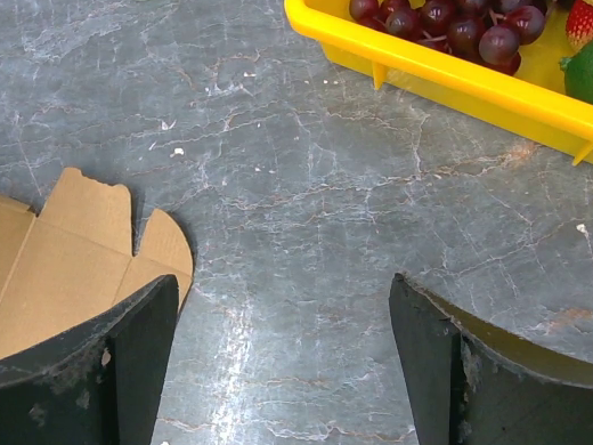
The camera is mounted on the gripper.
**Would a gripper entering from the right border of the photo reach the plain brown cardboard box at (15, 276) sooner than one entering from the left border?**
no

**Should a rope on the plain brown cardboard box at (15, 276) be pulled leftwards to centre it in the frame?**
no

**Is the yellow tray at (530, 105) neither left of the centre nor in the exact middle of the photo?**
yes

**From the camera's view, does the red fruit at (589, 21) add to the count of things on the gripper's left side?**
no

